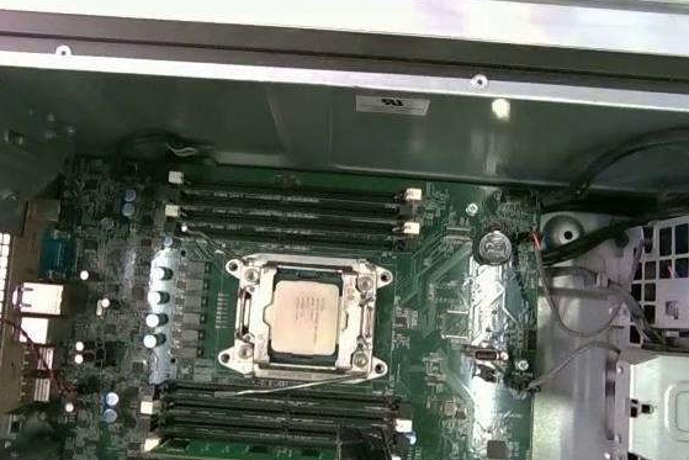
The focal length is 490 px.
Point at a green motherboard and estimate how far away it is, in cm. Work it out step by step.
Pixel: (180, 250)
Endpoints: (66, 351), (532, 358)
Span in pixels = sqrt((532 - 66)**2 + (358 - 351)**2) = 466 px
True span ~ 28.6 cm
Depth = focal length * true span / span in pixels = 490 * 28.6 / 466 = 30.1 cm
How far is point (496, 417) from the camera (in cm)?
29.7
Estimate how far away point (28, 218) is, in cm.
27.8
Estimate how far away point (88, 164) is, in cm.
30.9
